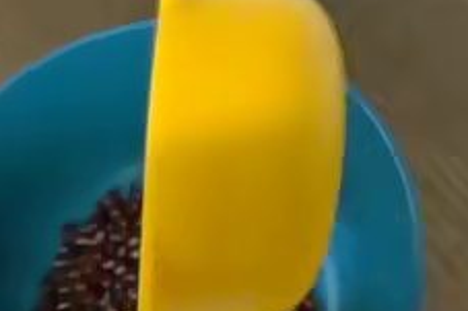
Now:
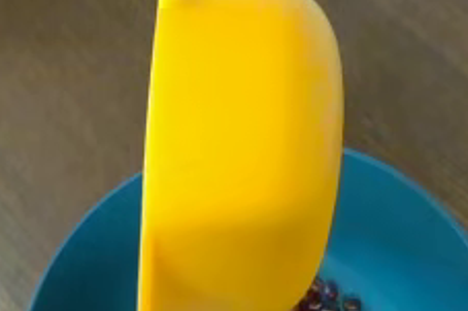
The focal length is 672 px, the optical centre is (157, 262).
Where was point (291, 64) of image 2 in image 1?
moved
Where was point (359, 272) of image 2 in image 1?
hidden
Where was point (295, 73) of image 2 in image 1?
moved
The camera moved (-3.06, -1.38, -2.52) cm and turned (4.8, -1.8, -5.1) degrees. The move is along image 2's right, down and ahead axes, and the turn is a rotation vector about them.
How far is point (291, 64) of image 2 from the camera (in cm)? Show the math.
Match in image 1: it moved, so can't triangulate
Depth by eye ≈ 9.7 cm
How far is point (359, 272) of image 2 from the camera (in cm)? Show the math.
Match in image 1: hidden, so can't triangulate
Depth by eye ≈ 28.8 cm
